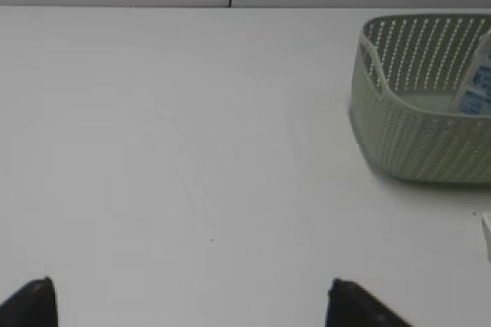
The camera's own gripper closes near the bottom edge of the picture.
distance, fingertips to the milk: 44.8 cm
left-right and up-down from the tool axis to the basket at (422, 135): right 18.9 cm / down 4.6 cm
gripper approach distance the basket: 30.0 cm
